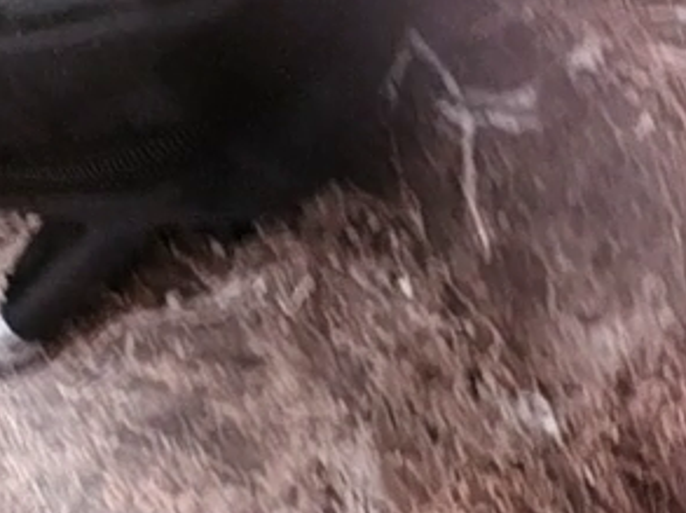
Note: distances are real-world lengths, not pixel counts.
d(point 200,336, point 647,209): 6 inches
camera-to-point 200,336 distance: 10 inches
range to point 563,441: 9 inches
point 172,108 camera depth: 6 inches
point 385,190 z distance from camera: 10 inches
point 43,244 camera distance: 9 inches
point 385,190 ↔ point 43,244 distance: 4 inches
